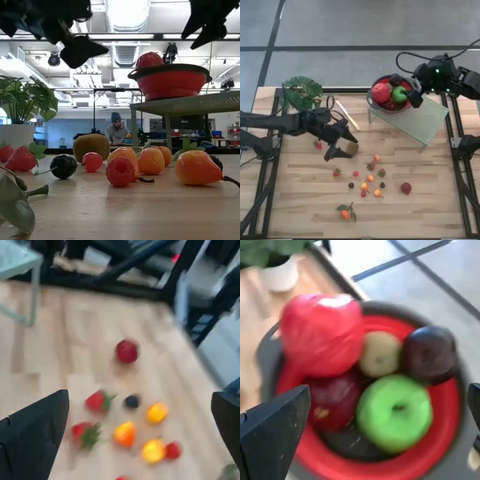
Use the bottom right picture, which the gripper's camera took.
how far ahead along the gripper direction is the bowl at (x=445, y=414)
8.9 centimetres
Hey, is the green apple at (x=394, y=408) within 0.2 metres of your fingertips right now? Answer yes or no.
yes
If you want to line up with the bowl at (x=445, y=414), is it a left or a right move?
right
